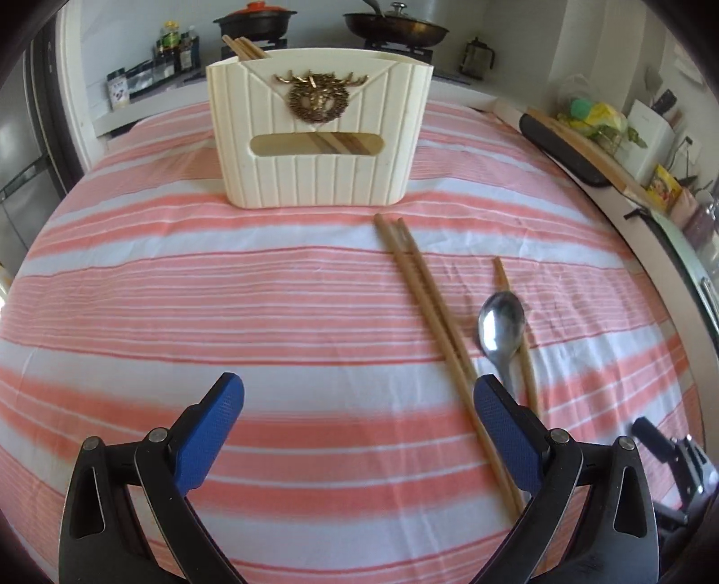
Of the surface at column 186, row 286 and the surface at column 203, row 164, which has the smaller depth?
(A) the surface at column 203, row 164 (B) the surface at column 186, row 286
B
I'm trying to figure out how much farther back the surface at column 233, row 320 is than the surface at column 223, row 451. Any idea?
(A) 42 mm (B) 20 mm
A
depth of the surface at column 434, row 424
(A) 463 mm (B) 245 mm (C) 129 mm (D) 68 mm
C
Report the point-to-point distance between the surface at column 233, row 320 and the surface at column 172, row 329.
(A) 93 mm (B) 28 mm (C) 62 mm (D) 42 mm
D
Range to the surface at column 191, row 102?
(A) 413 mm (B) 235 mm
A
From this vantage point, how far off is the surface at column 172, row 329?
(A) 297 mm (B) 143 mm
B
